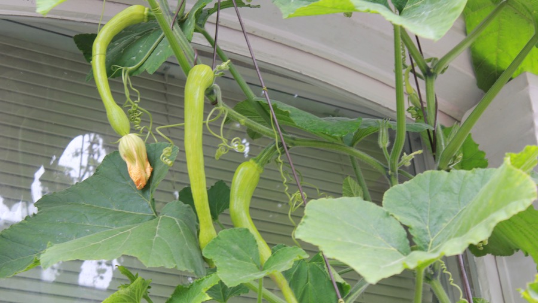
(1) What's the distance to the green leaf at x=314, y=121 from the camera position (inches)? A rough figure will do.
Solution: approximately 56 inches
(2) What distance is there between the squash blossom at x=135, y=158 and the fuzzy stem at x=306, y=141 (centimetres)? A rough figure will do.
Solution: approximately 31 centimetres
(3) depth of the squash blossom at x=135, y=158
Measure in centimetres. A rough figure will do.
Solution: approximately 134 centimetres
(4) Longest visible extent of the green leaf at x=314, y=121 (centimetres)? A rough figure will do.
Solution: approximately 32 centimetres
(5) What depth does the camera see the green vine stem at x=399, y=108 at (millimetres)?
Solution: approximately 1374 millimetres
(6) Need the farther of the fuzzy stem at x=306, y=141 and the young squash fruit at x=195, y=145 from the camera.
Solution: the fuzzy stem
